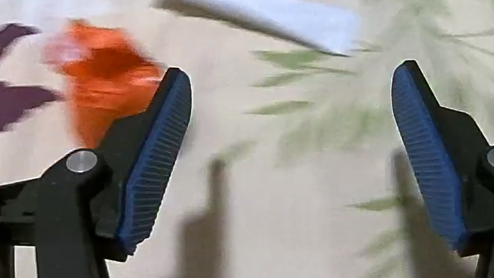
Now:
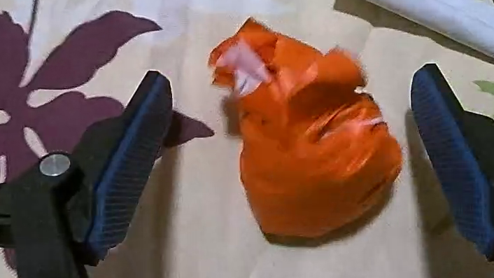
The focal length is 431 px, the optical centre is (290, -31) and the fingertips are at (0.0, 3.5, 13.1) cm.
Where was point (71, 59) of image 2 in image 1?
out of view
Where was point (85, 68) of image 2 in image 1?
out of view
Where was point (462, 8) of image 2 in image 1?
out of view
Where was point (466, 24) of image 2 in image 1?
[251, 8]
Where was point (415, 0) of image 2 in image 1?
out of view
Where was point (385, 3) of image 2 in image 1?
out of view
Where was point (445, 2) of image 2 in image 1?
out of view
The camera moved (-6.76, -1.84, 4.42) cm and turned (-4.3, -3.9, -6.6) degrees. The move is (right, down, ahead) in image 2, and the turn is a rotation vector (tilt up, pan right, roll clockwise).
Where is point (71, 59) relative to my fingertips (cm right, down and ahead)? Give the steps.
Same point in image 1: out of view, so can't triangulate
Depth ≈ 14.1 cm
Right of the camera ≈ -8.0 cm
Down from the camera ≈ 3.3 cm
From the fingertips = (right, down, depth) - fingertips = (-8.0, 3.3, 14.1) - (0.0, 3.5, 13.1) = (-8.0, -0.2, 1.0) cm
Between the fingers? no
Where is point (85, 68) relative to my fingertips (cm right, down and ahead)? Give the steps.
Same point in image 1: out of view, so can't triangulate
Depth ≈ 13.8 cm
Right of the camera ≈ -7.3 cm
Down from the camera ≈ 3.5 cm
From the fingertips = (right, down, depth) - fingertips = (-7.3, 3.5, 13.8) - (0.0, 3.5, 13.1) = (-7.3, 0.0, 0.7) cm
Between the fingers? no
